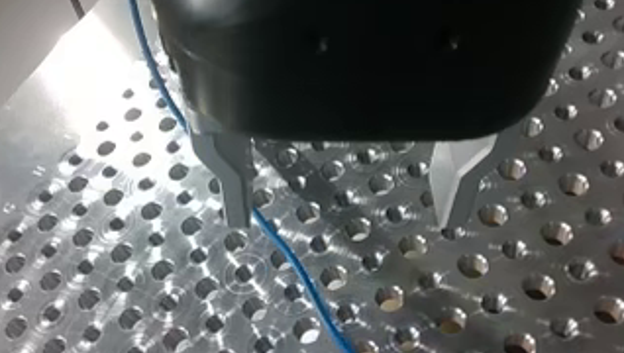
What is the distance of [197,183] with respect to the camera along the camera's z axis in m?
0.234

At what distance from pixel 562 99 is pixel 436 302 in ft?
0.301

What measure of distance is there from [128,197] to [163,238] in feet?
0.091

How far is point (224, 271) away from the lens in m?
0.208

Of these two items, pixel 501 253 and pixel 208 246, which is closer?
pixel 501 253

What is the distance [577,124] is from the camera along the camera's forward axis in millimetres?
212

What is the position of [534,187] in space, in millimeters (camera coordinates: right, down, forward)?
(74, 4, 201)

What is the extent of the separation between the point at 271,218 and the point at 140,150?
72mm

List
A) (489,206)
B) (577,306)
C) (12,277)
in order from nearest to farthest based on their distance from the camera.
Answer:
(577,306) < (489,206) < (12,277)

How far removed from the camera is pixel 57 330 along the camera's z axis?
208 millimetres

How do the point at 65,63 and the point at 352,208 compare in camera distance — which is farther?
the point at 65,63

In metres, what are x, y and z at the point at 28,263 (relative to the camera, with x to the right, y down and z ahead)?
(-0.110, 0.034, 0.228)

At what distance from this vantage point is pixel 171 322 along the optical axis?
0.659 ft

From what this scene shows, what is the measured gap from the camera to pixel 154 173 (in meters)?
0.242

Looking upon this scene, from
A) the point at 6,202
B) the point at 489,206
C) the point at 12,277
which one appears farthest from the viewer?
the point at 6,202

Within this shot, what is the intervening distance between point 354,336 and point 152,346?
0.068m

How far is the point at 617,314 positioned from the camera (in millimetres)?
175

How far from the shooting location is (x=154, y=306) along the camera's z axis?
206 millimetres

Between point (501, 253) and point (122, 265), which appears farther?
point (122, 265)

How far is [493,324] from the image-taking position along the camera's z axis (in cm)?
17.8

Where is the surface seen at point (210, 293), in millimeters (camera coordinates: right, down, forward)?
(-35, 40, 204)

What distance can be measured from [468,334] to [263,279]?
0.226 ft

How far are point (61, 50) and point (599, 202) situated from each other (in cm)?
25.6
